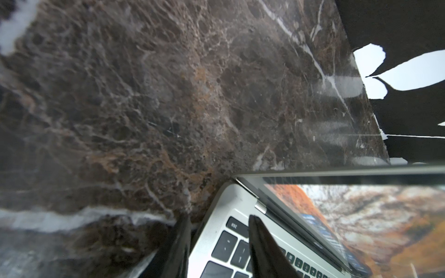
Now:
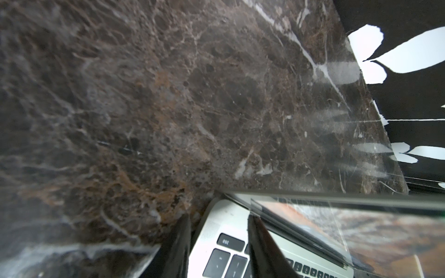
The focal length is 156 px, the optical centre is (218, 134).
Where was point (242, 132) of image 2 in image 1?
[261, 129]
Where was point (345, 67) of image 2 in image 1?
[350, 80]
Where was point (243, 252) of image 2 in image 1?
hidden
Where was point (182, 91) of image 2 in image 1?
[215, 87]
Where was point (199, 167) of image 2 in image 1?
[224, 155]
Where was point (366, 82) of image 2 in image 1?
[368, 97]
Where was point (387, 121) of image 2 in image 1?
[386, 136]
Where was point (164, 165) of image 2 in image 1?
[197, 150]
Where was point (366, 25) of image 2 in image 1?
[370, 44]
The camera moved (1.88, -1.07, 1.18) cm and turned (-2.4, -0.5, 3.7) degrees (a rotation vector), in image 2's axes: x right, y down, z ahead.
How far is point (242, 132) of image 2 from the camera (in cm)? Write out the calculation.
Match in image 1: (261, 129)
Lens distortion: small
Without the rotation = (261, 129) rotated by (2.4, 0.5, -3.7) degrees = (262, 120)
Shift in x = 262 - 242 = 20 px
Pixels from centre = 262 - 218 = 44 px
Depth = (focal length * move right - pixels from centre * move ahead) / shift = (156 * 1.88 - 44 * 1.18) / 20 = (293.28 - 51.92) / 20 = 241.36 / 20 = 12.1 cm
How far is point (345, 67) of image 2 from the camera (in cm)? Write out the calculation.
Match in image 1: (350, 80)
Lens distortion: small
Without the rotation = (350, 80) rotated by (2.4, 0.5, -3.7) degrees = (351, 63)
Shift in x = 351 - 345 = 6 px, too small to triangulate
Depth by eye ~ 24.0 cm
